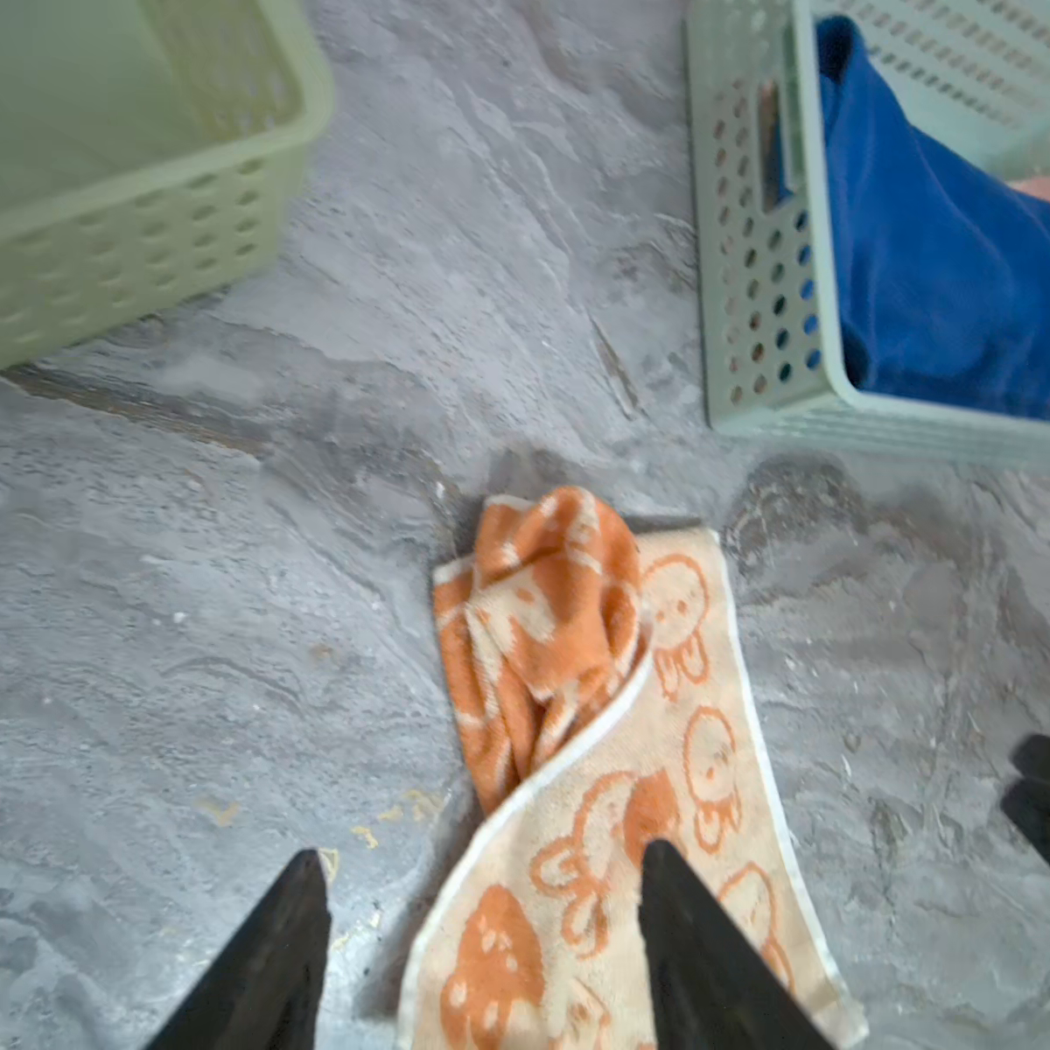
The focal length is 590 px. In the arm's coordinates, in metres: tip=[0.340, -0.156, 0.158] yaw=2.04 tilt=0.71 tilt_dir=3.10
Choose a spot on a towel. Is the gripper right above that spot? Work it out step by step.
Towel: pixel (605, 745)
Where the gripper would land: (328, 735)
Gap right in the image ≈ 0.102 m
Gap up in the image ≈ -0.005 m
Image right, in the arm's axes = (cos(yaw), sin(yaw)) = (cos(2.04), sin(2.04)) = (-0.452, 0.892)
Image up, in the arm's axes = (-sin(yaw), cos(yaw)) = (-0.892, -0.452)
Move = gap right · image right + gap up · image up = 0.102 · (-0.452, 0.892) + (-0.005) · (-0.892, -0.452) = (-0.042, 0.093) m
New position = tip + move = (0.340, -0.156) + (-0.042, 0.093) = (0.298, -0.063) m
Distance to move = √((-0.042)² + 0.093²) = 0.102 m
Lined up (within 0.02 m)? 0.102 ≥ 0.02, so no
